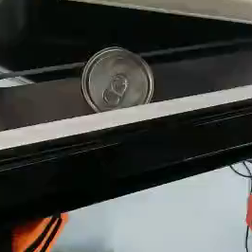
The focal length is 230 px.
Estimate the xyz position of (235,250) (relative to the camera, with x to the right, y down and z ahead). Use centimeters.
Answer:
(55.0, 63.0, 102.4)

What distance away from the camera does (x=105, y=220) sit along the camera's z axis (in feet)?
3.025

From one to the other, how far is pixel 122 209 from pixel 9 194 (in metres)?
0.865

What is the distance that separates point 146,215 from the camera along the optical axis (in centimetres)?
94.7

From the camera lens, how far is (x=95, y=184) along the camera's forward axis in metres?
0.134

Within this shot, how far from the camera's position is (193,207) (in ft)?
3.208

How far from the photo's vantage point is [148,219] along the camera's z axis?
94.9 centimetres

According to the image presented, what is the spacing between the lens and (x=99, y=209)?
0.920 metres

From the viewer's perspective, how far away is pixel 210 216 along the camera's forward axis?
99.4cm

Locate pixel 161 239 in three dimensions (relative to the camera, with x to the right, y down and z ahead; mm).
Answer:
(158, 512, 963)

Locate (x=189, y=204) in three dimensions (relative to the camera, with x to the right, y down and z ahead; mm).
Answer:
(285, 361, 974)

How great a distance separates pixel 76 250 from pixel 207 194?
61.2cm

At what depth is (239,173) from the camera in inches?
39.52

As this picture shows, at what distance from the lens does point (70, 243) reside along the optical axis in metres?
0.905
